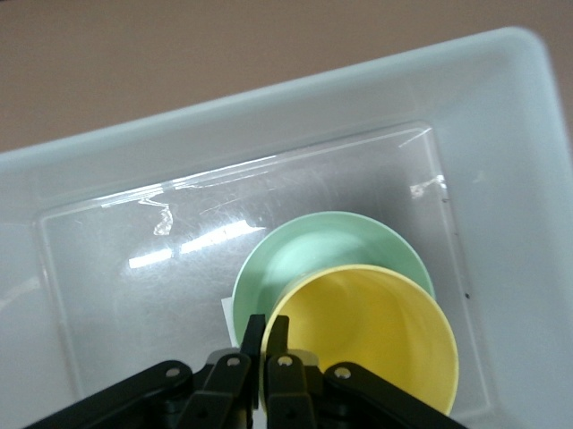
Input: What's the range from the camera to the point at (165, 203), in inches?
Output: 10 inches.
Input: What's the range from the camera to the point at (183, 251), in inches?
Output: 10 inches.
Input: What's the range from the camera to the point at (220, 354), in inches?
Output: 5 inches.
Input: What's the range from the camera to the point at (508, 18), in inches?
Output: 10 inches.
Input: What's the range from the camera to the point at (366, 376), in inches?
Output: 4 inches.
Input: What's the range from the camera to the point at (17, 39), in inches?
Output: 10 inches.
